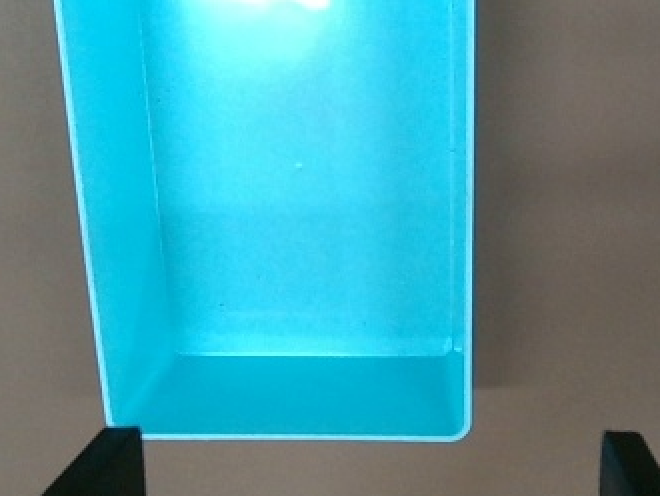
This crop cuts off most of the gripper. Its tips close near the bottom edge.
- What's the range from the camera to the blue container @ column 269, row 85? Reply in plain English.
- About 0.555 m.
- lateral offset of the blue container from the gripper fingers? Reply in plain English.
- From here, 0.099 m to the left.
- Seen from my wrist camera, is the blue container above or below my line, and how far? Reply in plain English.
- Around 0.097 m up, I think.
